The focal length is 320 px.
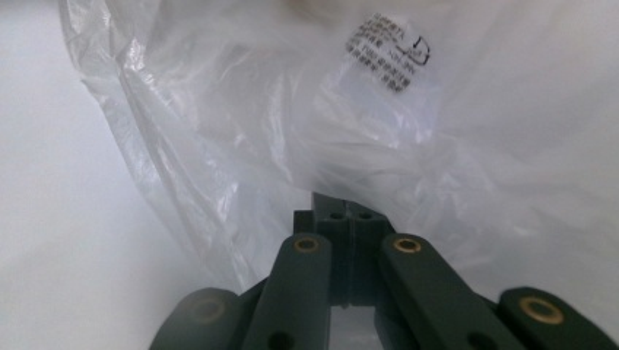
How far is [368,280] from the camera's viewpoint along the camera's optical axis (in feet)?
0.27

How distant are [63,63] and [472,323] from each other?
0.26 m

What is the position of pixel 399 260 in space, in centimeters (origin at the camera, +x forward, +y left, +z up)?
(6.7, -1.9, -1.8)

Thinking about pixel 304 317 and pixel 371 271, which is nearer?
pixel 304 317

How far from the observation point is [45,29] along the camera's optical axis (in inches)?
8.59

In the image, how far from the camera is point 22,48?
0.21 meters

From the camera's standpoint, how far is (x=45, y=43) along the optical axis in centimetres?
21.2

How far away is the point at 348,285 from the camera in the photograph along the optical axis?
3.24 inches

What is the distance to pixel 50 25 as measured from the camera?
0.22m

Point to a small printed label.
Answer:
[390, 54]

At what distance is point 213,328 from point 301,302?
1.5 cm

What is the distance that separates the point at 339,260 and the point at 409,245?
19mm

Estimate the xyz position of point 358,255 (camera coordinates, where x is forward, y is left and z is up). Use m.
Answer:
(0.081, -0.013, -0.021)

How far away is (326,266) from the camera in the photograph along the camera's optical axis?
6.5 cm

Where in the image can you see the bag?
[292, 110]

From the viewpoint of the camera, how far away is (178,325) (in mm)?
52

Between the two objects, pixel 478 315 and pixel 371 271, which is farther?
pixel 371 271

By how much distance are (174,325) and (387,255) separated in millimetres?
43
